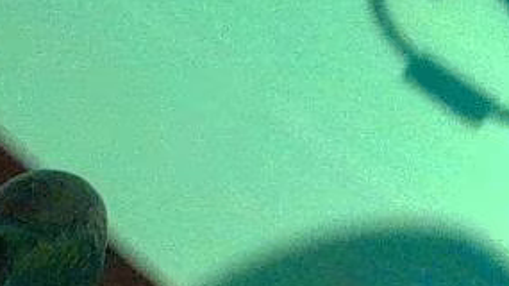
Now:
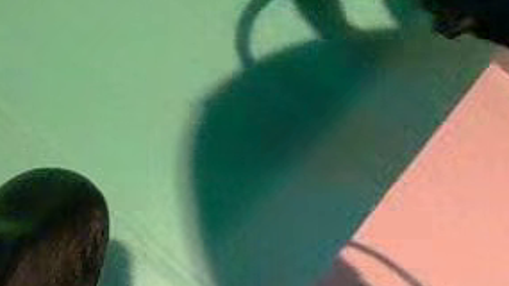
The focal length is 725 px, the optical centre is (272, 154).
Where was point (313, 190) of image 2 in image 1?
out of view
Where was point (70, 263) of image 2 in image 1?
on the gripper
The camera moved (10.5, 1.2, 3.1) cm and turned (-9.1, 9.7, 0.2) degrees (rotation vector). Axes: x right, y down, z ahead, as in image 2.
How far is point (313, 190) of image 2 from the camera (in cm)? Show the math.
In image 1: out of view, so can't triangulate
Estimated depth ≈ 25.1 cm
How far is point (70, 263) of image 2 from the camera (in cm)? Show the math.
In image 1: it moves with the camera, so can't triangulate
Estimated depth ≈ 9.0 cm
